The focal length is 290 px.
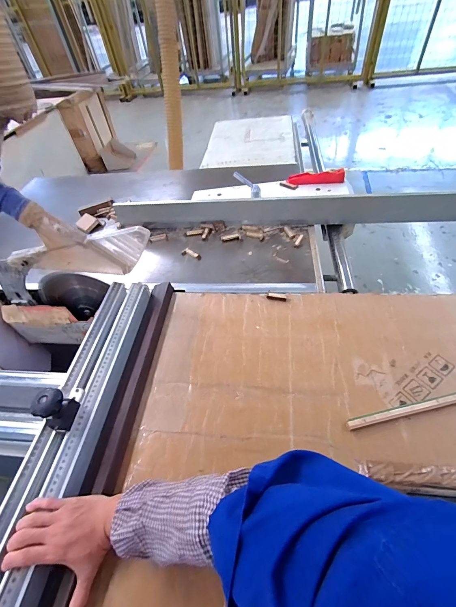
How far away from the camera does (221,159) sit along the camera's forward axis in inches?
51.47

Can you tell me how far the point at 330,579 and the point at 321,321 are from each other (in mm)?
533

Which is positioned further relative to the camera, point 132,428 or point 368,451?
point 132,428

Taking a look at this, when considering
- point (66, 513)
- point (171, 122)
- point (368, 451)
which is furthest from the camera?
point (171, 122)

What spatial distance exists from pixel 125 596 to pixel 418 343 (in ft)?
2.210

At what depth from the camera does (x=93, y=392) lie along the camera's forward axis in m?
0.547

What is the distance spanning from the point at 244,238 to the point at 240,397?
513 millimetres

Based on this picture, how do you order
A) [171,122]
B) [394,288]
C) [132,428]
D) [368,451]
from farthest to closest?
[171,122]
[394,288]
[132,428]
[368,451]

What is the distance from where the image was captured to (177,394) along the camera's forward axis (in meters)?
0.581

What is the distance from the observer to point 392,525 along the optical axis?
168 mm

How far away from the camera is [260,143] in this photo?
1.352 m

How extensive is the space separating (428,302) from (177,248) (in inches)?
27.45

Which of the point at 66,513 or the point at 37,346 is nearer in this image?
the point at 66,513

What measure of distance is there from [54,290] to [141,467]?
0.605 m

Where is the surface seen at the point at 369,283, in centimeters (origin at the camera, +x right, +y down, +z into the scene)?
(99.4, -14.4, 202.4)

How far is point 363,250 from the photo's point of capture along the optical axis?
85.54 inches

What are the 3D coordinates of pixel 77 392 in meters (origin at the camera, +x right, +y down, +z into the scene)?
(-0.280, 0.166, 0.537)

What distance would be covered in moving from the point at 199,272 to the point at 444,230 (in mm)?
2430

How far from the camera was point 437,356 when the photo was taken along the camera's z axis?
1.939 ft

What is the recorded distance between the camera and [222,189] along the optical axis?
1.004 metres

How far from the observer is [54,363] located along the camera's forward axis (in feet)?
3.750

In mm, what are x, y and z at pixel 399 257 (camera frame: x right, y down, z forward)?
(1304, -347, 2190)

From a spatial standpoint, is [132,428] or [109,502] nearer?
[109,502]
